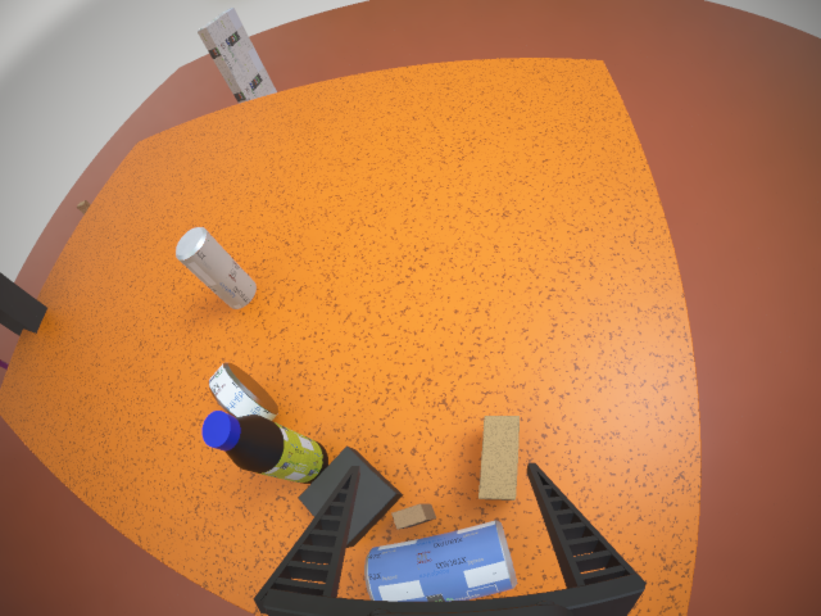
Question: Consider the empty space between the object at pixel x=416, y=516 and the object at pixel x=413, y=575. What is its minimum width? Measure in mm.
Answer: 13 mm

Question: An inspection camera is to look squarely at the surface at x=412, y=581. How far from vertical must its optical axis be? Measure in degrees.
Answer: 3 deg

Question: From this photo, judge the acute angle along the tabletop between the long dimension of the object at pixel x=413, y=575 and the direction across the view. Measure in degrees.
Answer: 13 deg

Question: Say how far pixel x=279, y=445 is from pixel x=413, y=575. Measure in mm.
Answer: 157 mm

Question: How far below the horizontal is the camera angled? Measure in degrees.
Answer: 57 deg

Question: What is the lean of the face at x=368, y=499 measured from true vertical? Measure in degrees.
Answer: 90 deg

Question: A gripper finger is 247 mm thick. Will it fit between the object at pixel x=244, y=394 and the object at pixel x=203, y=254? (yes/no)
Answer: No

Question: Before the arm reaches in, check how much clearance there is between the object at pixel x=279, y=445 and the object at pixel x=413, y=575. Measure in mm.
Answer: 99 mm

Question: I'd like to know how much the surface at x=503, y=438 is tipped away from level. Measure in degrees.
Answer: 0 deg

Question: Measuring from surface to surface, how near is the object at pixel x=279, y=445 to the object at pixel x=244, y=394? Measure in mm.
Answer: 27 mm

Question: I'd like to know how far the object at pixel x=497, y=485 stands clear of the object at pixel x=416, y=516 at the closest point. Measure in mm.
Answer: 47 mm

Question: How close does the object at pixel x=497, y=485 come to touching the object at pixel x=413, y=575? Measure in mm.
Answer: 19 mm

